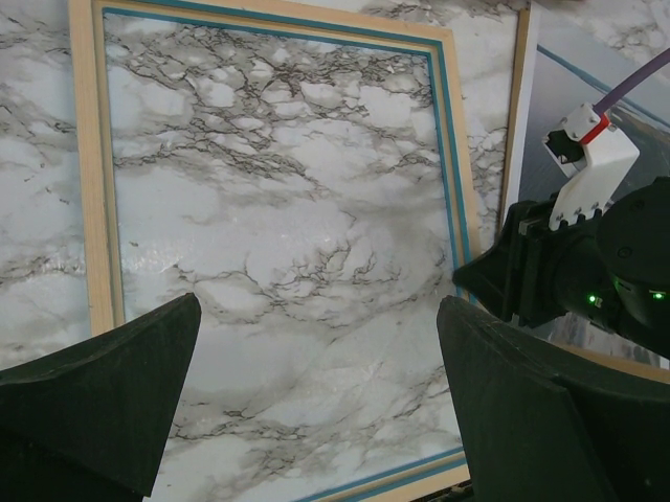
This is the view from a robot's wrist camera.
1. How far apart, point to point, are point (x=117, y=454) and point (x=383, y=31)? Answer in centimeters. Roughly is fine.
About 42 cm apart.
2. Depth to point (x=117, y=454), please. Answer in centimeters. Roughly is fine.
Point (x=117, y=454) sits about 9 cm away.
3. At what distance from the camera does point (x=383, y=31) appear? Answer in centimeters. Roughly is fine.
That's 40 cm.
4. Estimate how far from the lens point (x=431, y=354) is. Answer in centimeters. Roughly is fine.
Its depth is about 39 cm.
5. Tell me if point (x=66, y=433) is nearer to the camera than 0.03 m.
no
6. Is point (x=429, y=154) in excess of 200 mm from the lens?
yes
